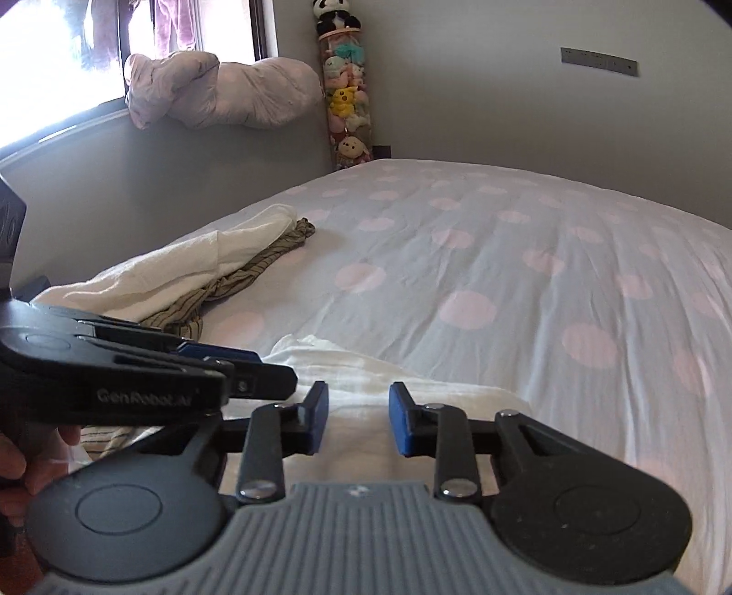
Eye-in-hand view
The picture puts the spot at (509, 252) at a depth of 48.7cm.
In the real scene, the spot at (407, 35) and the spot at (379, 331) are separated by 203.5cm, point to point.
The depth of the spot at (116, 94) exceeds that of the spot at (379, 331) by 65.4cm.
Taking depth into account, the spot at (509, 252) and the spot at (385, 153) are 183.5cm apart.
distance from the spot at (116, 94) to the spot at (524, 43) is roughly 202.3cm
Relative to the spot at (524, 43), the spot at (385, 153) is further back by 83.4cm.
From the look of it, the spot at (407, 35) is 154.7cm from the camera.
